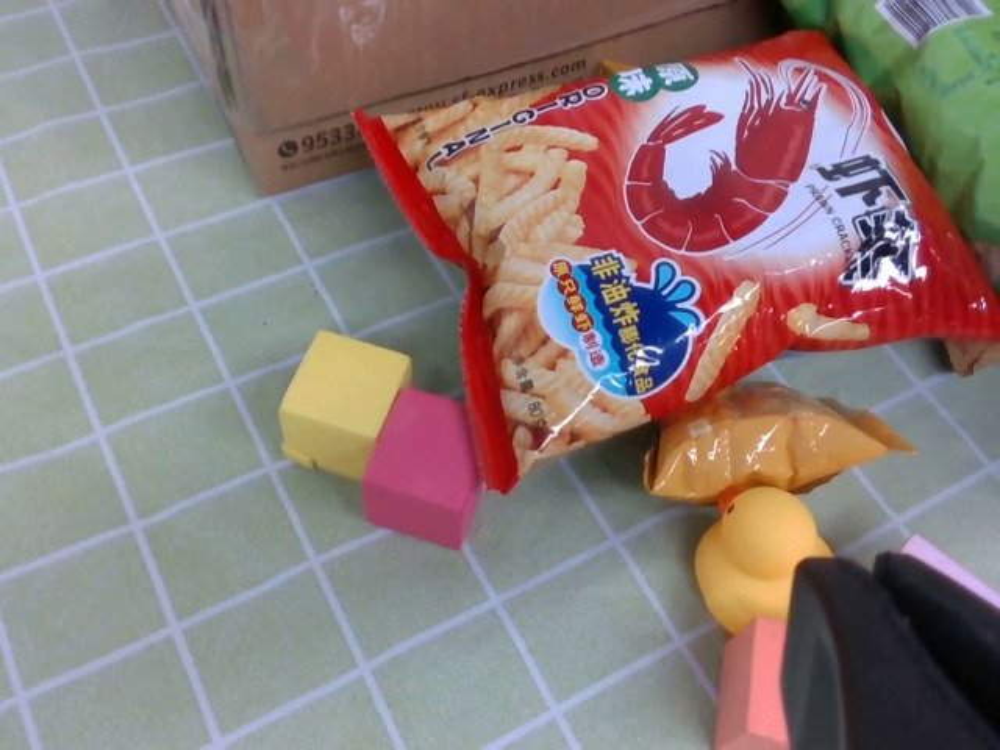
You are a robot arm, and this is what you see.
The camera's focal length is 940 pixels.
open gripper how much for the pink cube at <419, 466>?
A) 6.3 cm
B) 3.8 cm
B
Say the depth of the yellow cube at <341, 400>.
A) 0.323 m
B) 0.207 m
A
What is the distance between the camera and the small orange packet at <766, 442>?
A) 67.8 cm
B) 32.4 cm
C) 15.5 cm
B
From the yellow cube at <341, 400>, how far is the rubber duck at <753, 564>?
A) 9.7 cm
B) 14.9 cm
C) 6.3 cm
B
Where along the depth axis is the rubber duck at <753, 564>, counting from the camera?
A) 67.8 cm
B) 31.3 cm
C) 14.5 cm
B
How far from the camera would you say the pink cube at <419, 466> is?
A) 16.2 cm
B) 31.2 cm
B
